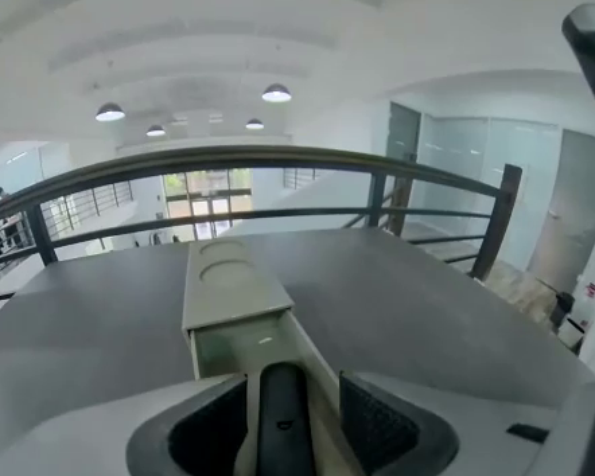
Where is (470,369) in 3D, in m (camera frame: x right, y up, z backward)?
(0.246, -0.173, -0.197)

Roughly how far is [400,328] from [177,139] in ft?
25.484

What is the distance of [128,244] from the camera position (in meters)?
6.808

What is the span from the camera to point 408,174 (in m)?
0.893

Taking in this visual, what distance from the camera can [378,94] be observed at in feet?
10.663

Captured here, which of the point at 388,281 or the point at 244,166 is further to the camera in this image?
the point at 244,166

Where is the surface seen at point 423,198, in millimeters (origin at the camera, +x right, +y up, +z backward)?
(2928, 1007, -4395)

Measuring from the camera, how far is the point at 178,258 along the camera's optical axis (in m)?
0.511

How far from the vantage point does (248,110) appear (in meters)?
6.086

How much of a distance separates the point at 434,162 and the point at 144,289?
5.398 metres

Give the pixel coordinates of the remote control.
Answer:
(276, 464)

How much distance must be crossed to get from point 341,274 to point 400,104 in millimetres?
4572

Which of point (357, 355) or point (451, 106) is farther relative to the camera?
point (451, 106)

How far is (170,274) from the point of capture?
427 mm

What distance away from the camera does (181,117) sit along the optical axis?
5440mm

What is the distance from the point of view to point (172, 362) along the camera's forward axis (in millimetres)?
213

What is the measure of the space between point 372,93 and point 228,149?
155.97 inches

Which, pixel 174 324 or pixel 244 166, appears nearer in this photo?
pixel 174 324
